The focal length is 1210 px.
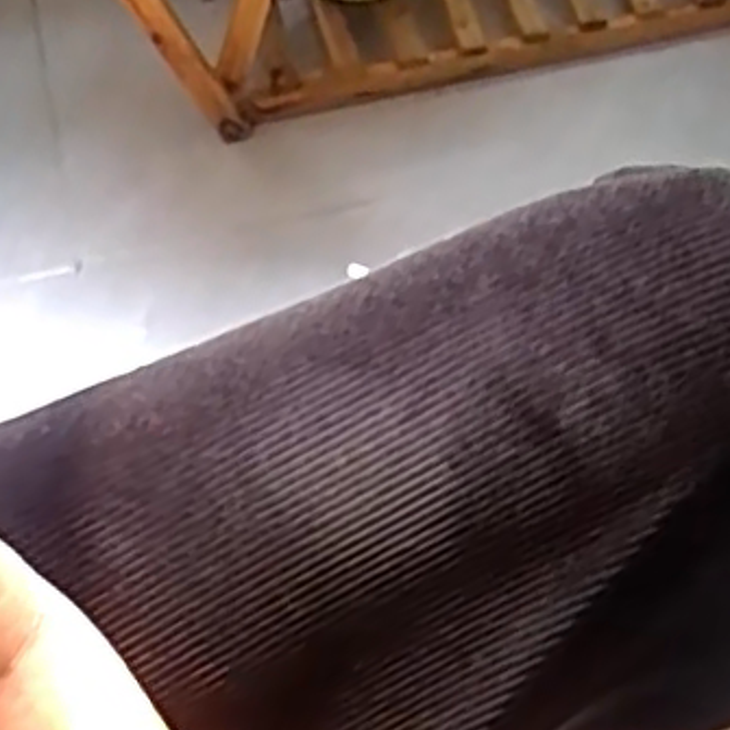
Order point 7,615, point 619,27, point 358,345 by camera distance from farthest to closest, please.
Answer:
point 619,27 > point 358,345 > point 7,615

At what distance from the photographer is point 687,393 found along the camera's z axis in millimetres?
284

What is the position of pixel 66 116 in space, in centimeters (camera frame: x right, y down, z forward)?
(-25.4, -21.2, 108.5)

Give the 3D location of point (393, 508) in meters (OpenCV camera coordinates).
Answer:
(0.007, 0.035, 0.292)

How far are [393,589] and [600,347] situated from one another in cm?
7.8

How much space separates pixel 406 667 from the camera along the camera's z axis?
0.301 metres

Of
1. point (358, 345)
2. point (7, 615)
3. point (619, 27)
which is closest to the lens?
point (7, 615)

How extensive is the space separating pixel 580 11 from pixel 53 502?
2.755 feet

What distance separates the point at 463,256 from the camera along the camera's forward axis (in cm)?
31.1

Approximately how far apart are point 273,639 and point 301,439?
50 mm

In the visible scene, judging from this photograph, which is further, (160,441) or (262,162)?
(262,162)

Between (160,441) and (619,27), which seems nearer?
(160,441)

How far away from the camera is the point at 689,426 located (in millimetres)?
285

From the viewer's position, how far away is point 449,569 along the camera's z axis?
0.292m

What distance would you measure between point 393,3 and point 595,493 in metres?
0.812

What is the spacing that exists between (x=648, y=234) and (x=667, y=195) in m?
0.011

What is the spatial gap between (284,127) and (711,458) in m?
0.782

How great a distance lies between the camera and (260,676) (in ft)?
0.985

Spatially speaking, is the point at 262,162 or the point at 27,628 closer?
the point at 27,628

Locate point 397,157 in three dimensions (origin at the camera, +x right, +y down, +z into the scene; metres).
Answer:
(0.028, -0.167, 0.992)

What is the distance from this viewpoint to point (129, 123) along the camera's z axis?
3.561 ft

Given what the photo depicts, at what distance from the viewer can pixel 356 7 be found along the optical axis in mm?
1051

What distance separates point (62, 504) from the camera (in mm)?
312
